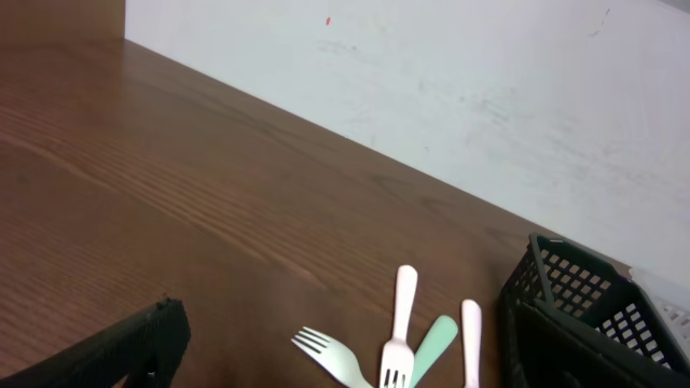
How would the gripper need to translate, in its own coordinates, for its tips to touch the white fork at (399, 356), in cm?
right by 4.5; down by 18.5; forward by 13.8
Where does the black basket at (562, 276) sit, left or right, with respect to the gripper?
right
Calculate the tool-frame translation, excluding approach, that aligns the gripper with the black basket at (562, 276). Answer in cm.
right by 23.4; down by 17.5
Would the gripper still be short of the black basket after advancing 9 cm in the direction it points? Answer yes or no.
yes
